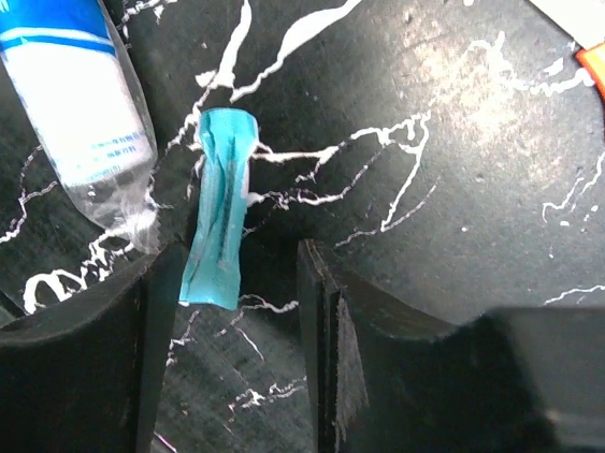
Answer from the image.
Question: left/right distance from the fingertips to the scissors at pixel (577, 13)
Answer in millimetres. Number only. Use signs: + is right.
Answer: 96

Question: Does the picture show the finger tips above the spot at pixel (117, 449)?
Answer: yes

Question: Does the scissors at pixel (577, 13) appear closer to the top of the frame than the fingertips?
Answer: yes

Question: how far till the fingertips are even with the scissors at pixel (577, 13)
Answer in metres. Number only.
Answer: 0.030

